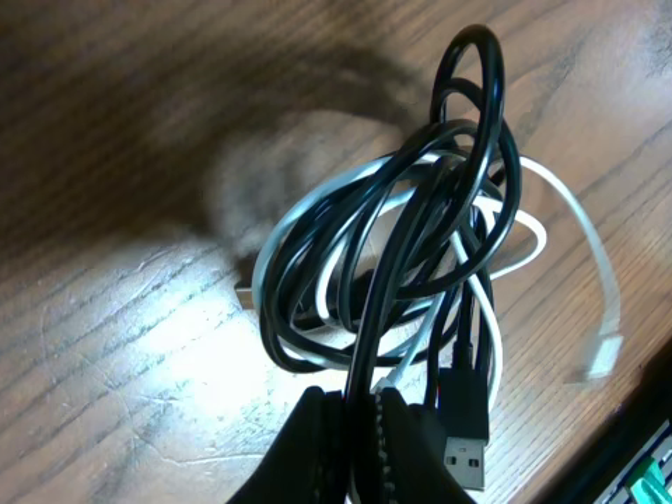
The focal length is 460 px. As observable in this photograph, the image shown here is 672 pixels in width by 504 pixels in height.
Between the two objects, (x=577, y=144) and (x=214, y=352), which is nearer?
(x=214, y=352)

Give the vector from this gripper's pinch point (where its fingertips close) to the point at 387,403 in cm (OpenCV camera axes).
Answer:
(0.6, -0.6, -1.3)

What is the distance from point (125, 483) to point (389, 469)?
4.74 inches

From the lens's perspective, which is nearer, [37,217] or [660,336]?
[37,217]

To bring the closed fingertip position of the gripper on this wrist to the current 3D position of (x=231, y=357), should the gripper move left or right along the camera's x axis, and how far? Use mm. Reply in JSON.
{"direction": "left", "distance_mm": 37}

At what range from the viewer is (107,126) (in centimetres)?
11.9

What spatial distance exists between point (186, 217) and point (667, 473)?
1.003ft

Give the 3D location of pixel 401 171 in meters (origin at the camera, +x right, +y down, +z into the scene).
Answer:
(0.016, -0.020, 0.112)

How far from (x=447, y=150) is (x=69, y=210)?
0.099 meters

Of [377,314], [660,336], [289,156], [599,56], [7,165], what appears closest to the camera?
[377,314]

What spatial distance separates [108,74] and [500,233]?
0.350ft

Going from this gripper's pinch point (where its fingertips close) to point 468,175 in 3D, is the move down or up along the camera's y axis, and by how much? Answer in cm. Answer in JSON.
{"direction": "up", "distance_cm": 5.1}

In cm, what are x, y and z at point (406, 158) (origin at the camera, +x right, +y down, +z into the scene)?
(1.7, -2.3, 11.1)

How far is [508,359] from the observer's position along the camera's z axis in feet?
0.679

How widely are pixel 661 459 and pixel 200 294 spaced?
278 mm

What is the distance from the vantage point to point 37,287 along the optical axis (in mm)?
122

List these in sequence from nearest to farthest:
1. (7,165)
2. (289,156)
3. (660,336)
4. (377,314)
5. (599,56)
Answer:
(377,314) < (7,165) < (289,156) < (599,56) < (660,336)

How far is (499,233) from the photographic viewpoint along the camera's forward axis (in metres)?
0.114

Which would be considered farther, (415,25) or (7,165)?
(415,25)

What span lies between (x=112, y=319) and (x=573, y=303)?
0.198 m

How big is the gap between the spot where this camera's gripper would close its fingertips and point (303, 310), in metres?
0.042

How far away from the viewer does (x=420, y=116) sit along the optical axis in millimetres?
156

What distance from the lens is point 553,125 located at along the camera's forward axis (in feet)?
0.595

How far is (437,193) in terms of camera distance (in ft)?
0.342

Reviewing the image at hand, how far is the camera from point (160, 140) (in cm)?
12.5

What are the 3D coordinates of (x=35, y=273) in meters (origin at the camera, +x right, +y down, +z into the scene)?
(-0.078, 0.006, 0.121)

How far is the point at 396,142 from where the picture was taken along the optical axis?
15.4 cm
